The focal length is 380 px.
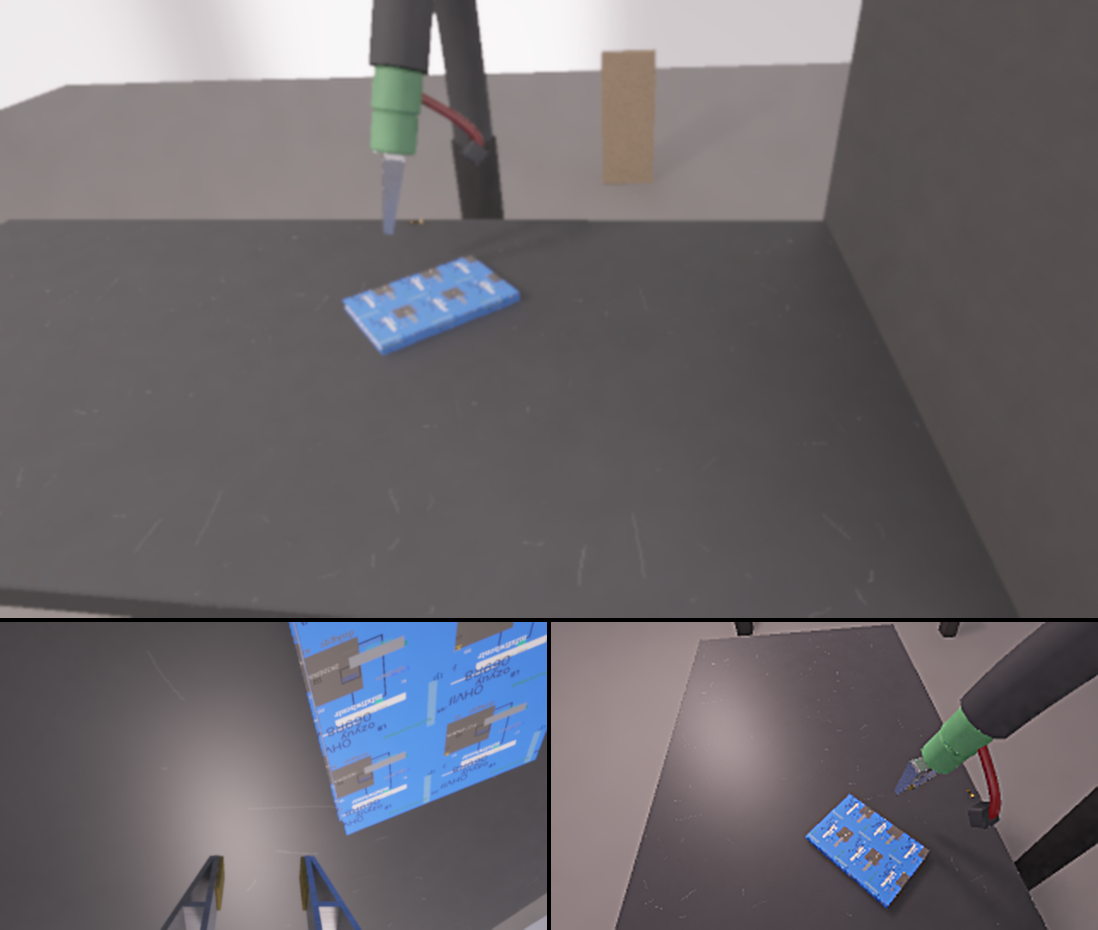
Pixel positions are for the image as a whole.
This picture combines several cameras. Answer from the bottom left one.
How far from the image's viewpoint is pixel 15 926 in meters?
0.233

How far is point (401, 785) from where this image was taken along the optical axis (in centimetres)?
21.7

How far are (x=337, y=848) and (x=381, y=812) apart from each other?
54 mm

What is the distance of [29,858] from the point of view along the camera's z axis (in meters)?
0.195

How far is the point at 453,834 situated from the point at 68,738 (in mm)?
280

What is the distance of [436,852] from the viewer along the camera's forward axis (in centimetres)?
32.1

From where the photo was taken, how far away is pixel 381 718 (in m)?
0.176

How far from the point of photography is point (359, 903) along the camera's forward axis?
0.355m

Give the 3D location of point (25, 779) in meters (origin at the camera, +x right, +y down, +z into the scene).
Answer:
(-0.105, 0.001, 0.161)

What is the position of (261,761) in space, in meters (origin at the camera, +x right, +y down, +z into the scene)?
(-0.006, -0.007, 0.192)

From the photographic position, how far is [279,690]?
16.4cm

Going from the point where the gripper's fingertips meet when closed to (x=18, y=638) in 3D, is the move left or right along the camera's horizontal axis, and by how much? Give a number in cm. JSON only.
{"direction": "left", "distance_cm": 7.8}

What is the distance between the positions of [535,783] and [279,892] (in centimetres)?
20.9

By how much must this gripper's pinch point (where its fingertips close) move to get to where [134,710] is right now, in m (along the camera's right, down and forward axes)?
(-0.052, -0.059, 0.014)

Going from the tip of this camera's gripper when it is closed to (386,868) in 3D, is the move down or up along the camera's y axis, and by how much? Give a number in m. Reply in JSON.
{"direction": "down", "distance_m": 0.044}

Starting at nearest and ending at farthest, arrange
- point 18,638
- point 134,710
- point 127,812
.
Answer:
point 18,638, point 134,710, point 127,812

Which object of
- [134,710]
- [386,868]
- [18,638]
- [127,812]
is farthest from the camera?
[386,868]

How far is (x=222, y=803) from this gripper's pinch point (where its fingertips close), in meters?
0.073

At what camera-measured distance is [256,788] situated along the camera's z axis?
20.5cm

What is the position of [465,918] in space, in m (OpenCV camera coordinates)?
(0.243, 0.180, 0.481)

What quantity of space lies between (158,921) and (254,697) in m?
0.195

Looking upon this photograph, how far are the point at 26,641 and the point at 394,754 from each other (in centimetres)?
16.3

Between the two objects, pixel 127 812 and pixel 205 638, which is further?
pixel 127 812

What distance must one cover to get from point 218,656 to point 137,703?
0.038 m

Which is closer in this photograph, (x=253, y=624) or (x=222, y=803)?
(x=253, y=624)

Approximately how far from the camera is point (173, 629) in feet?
0.441
